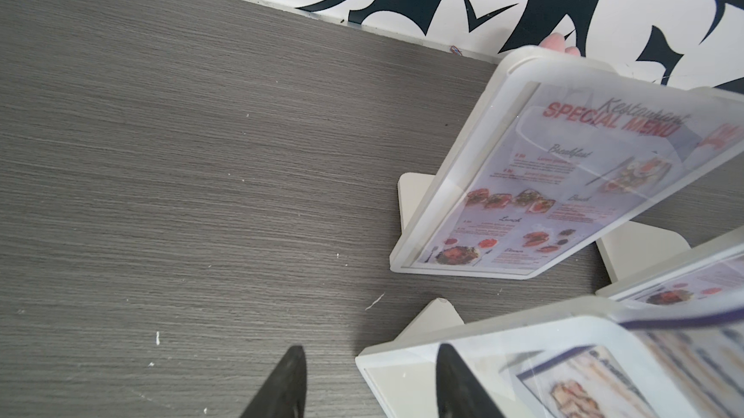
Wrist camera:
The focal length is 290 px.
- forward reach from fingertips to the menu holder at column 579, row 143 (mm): 97
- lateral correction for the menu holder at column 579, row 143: right
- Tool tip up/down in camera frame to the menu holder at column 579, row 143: up
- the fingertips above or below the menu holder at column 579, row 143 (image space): below
